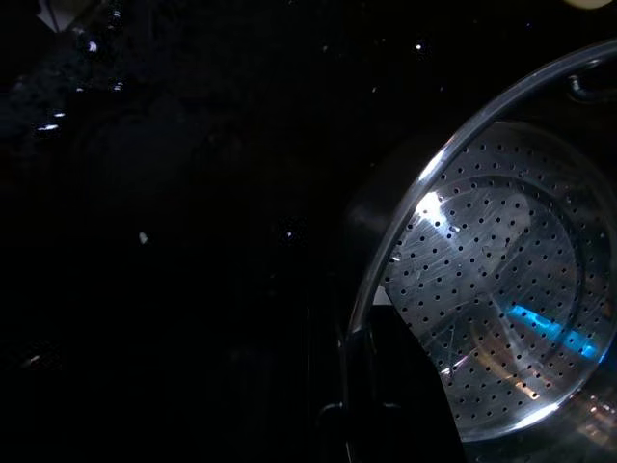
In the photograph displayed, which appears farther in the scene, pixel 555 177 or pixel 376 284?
pixel 555 177

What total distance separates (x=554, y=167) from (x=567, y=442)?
15.1 cm

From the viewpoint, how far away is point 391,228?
0.284 feet

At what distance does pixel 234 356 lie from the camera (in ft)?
0.274

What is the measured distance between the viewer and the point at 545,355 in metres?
0.230

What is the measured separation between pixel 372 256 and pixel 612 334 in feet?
0.728

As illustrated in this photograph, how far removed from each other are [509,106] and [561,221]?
6.19 inches

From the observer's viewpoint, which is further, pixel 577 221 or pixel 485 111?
pixel 577 221

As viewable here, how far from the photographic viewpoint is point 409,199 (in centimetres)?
8.9

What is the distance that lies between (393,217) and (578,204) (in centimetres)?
18.1

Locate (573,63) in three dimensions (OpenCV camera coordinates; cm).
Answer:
(6.8, -4.2, 9.9)

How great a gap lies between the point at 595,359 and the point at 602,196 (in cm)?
9.7

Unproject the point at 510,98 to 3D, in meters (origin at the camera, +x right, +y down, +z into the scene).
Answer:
(0.050, -0.031, 0.095)

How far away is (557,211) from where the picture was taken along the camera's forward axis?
21.7cm

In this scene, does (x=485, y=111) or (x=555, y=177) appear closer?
(x=485, y=111)

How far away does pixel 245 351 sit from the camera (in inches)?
3.27

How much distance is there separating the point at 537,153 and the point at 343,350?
0.176 m

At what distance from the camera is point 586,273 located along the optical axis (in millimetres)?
226

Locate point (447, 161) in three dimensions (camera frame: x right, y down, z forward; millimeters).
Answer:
(33, -15, 92)

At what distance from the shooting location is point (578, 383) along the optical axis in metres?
0.229

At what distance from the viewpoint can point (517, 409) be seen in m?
0.224
